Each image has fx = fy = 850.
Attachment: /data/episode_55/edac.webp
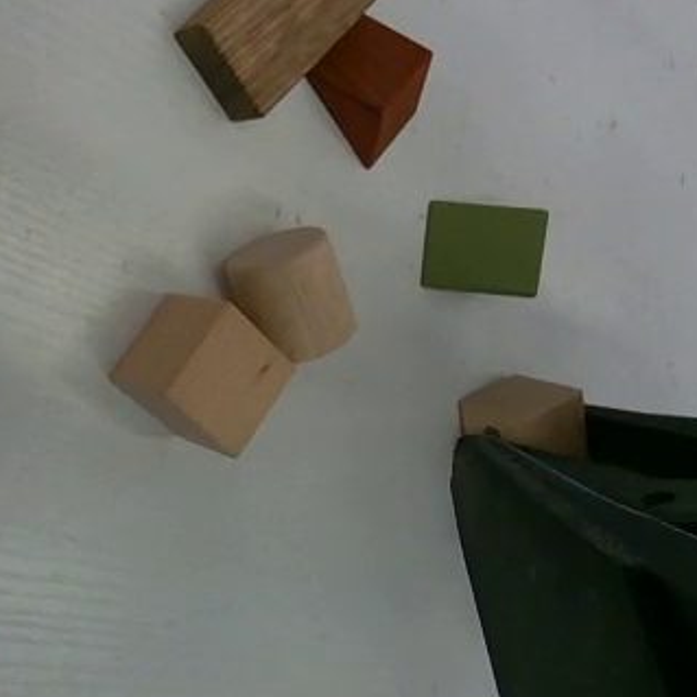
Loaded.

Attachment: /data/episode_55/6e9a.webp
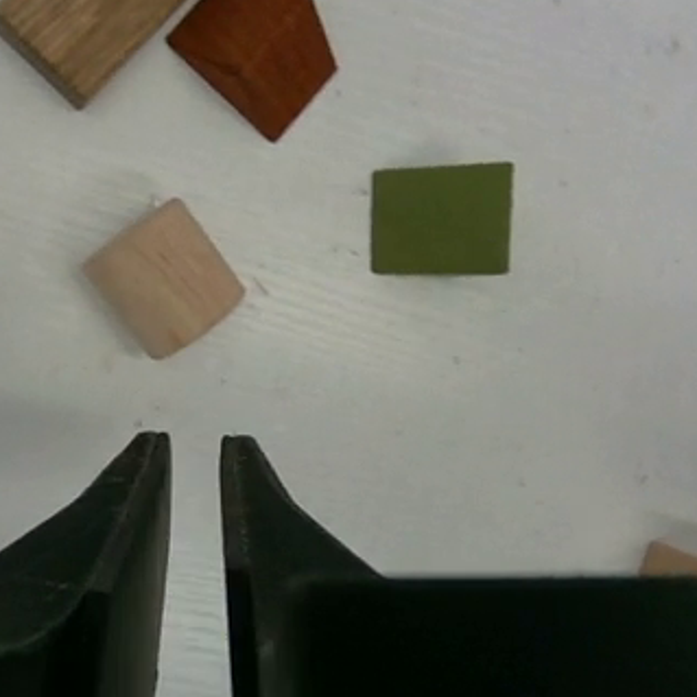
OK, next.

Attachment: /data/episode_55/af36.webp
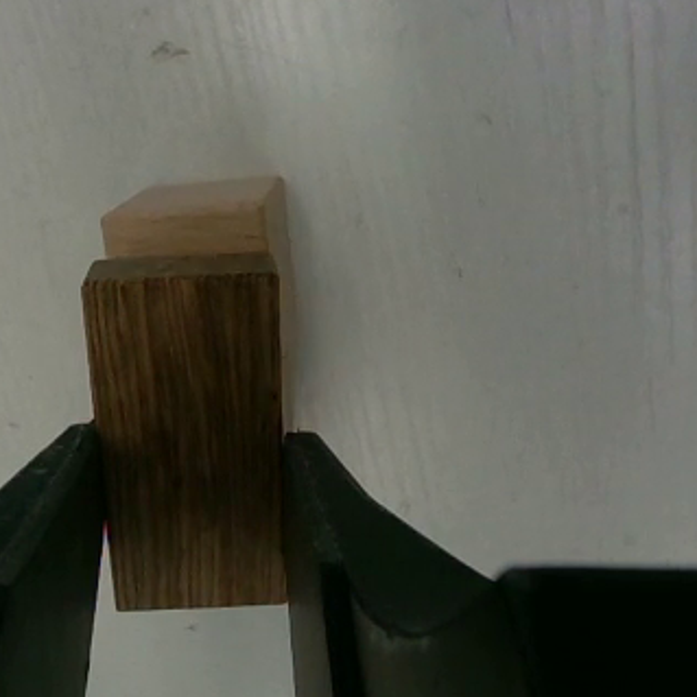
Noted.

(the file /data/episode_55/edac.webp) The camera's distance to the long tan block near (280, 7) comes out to 8.8 inches.
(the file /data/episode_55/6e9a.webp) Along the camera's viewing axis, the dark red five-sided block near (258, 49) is 8.2 inches out.
